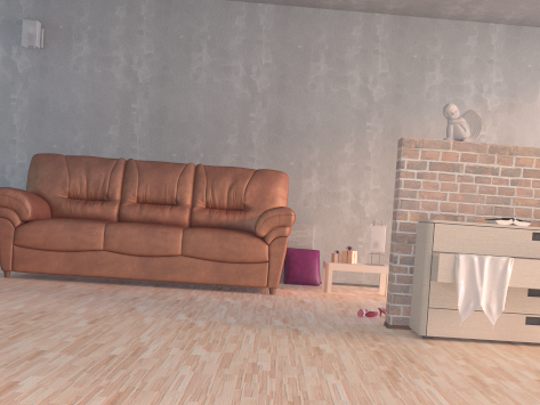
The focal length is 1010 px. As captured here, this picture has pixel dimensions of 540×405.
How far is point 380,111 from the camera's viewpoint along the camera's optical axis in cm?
921

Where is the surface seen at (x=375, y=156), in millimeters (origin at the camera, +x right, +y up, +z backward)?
(955, 413, -9199)

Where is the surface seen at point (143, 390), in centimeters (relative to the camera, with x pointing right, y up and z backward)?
(-39, -58, -315)

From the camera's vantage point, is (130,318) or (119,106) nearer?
(130,318)

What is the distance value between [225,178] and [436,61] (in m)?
2.38

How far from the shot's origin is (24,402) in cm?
286

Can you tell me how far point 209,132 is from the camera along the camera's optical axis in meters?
9.21

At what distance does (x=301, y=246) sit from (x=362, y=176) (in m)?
0.86

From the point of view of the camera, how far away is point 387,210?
9.20 meters

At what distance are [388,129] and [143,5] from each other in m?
2.44

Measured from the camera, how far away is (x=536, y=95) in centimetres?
920

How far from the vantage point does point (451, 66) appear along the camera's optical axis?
30.2 ft

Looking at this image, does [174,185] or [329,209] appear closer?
[174,185]

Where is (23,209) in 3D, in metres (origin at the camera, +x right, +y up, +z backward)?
(-1.76, -0.06, -7.45)

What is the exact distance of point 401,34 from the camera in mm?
9215

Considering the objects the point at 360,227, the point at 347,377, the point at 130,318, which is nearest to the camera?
the point at 347,377

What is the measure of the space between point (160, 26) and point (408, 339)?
503 centimetres

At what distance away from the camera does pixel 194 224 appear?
805cm

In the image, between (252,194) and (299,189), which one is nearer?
(252,194)

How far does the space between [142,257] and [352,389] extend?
13.9 ft

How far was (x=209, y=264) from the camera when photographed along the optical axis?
7.45m

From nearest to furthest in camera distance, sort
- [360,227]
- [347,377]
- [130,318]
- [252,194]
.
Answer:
[347,377]
[130,318]
[252,194]
[360,227]

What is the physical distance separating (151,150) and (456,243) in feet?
15.2
